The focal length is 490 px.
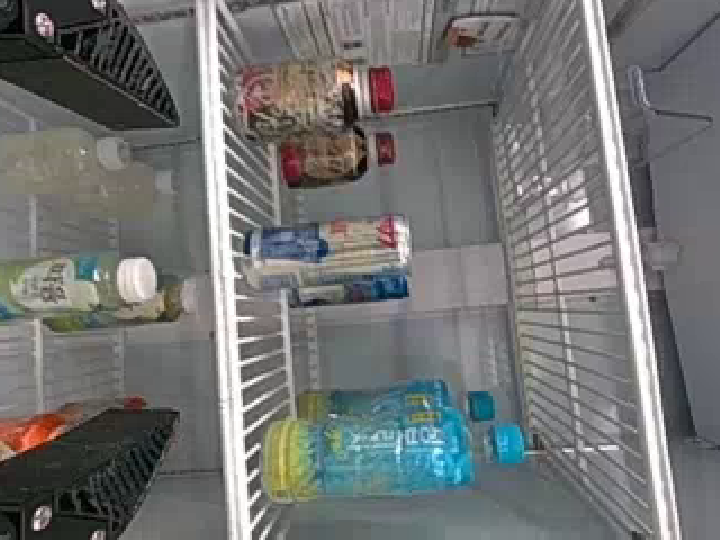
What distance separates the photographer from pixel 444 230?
0.691m

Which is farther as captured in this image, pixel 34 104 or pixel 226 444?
pixel 34 104

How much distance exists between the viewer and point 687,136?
39.0cm

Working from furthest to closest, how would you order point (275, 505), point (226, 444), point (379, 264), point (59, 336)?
point (59, 336) > point (275, 505) > point (379, 264) > point (226, 444)

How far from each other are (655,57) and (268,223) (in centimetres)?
49.2

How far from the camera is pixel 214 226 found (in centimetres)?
34.9

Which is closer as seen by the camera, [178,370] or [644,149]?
[644,149]

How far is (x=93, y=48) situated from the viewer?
0.410ft

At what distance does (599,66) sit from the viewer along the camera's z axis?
0.336 meters

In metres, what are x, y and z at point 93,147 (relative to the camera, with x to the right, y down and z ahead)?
(-0.253, -0.117, 0.459)

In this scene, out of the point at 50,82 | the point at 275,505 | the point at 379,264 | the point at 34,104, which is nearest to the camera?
the point at 50,82

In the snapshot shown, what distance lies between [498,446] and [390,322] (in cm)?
31.6

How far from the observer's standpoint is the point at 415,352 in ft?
2.239

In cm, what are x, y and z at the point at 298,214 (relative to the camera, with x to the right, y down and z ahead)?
(-8.7, -7.8, 68.8)

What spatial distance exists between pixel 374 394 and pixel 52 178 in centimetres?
38.4

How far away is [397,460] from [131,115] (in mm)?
306

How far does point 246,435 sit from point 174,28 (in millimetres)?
352

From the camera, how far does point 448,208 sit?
69.3cm

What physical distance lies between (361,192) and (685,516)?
1.688 ft

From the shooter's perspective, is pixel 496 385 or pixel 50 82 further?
pixel 496 385

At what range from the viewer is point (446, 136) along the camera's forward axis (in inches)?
27.58

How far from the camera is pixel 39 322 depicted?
538 millimetres

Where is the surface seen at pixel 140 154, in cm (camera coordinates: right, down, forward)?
(-31.9, -16.9, 70.5)
